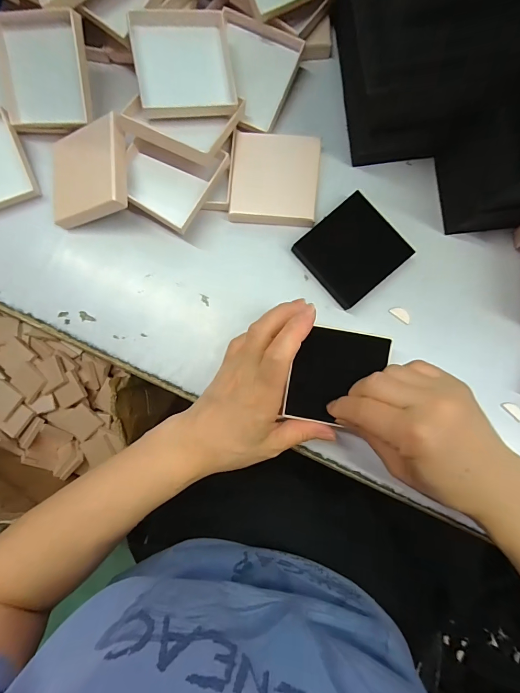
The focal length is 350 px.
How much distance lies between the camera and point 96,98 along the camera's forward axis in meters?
0.33

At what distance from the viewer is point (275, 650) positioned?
0.18 metres

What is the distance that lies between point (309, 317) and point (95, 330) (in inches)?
7.75

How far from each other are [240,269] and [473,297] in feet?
0.67

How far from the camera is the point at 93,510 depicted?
23.4 centimetres

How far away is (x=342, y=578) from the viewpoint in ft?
0.91

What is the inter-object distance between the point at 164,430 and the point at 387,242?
23.5 cm

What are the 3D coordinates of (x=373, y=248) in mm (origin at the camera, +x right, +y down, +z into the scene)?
(94, -82, 295)

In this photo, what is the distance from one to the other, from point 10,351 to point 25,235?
772 millimetres

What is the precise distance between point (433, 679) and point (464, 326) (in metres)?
0.63

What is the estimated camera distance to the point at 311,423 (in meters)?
0.26

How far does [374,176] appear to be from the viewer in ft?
1.04

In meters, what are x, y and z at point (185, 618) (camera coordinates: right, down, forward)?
(-0.039, 0.144, 0.179)

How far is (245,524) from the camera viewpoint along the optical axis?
1.149 ft

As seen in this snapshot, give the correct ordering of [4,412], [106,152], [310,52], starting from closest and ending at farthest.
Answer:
[106,152] → [310,52] → [4,412]

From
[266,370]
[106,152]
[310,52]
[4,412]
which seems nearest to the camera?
[266,370]

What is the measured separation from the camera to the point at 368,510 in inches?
14.06

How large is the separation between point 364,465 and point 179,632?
0.601 feet

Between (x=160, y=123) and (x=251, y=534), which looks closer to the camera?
(x=160, y=123)

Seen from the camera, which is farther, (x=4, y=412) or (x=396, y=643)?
(x=4, y=412)

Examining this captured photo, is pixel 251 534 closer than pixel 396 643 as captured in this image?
No

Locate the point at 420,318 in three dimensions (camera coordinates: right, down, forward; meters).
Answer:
(0.138, -0.024, 0.303)

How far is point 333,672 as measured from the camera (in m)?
0.17
